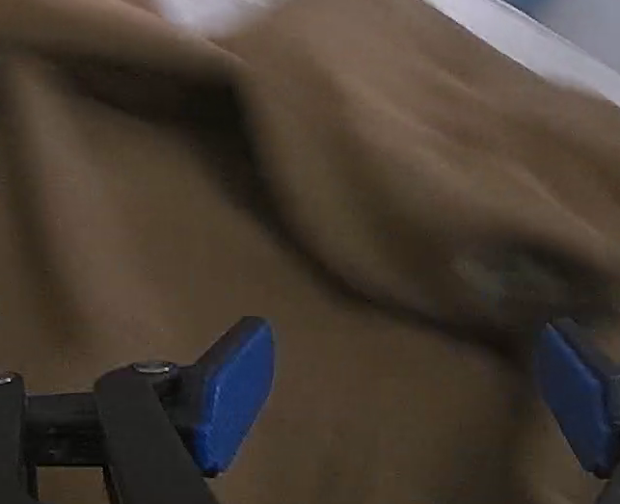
<question>Which sits closer to the camera, the surface at (x=323, y=493) or the surface at (x=376, y=340), in this frame? Reply in plain English.</question>
<answer>Of the surface at (x=323, y=493) and the surface at (x=376, y=340), nearest the camera position is the surface at (x=323, y=493).</answer>
<question>Which sits closer to the camera, the surface at (x=306, y=244) or the surface at (x=407, y=84), in this frame? Reply in plain English.</question>
<answer>Of the surface at (x=306, y=244) and the surface at (x=407, y=84), nearest the camera position is the surface at (x=306, y=244).</answer>
<question>Along the viewing direction, how far away is the surface at (x=618, y=255) in cm? Reply in plain English.</question>
<answer>The camera depth at the surface at (x=618, y=255) is 34.5 centimeters.</answer>
<question>The surface at (x=362, y=434): more than 17 centimeters from the lens or not?</question>
<answer>yes</answer>
<question>The surface at (x=97, y=13) — depth in cm? Reply in plain English.</question>
<answer>From where the picture was taken, the surface at (x=97, y=13) is about 35.7 centimeters away.</answer>
<question>What is the Euclidean distance between the surface at (x=306, y=244) and the surface at (x=407, y=84) in cm? Reply in plain English.</question>
<answer>The real-world distance between the surface at (x=306, y=244) and the surface at (x=407, y=84) is approximately 13.5 centimeters.</answer>
